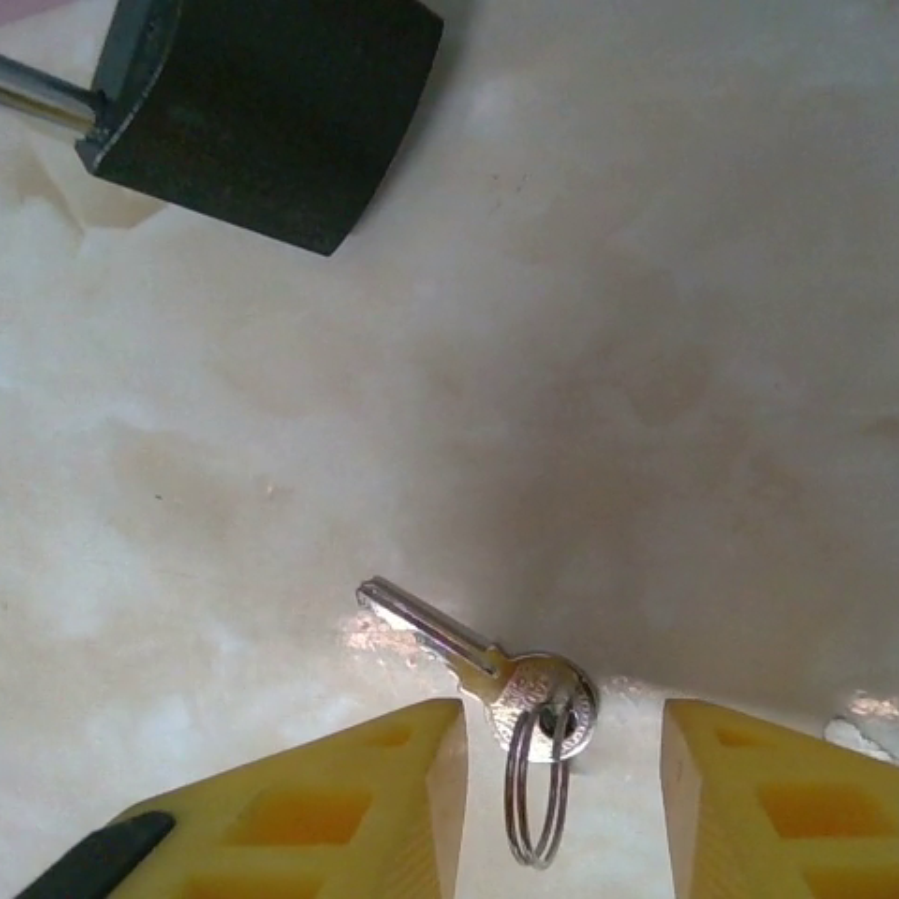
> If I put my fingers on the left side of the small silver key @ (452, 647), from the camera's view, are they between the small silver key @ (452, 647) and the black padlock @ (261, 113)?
yes
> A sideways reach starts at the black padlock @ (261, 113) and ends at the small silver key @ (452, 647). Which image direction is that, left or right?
right
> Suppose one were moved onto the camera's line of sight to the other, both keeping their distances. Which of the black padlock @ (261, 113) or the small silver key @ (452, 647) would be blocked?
the small silver key
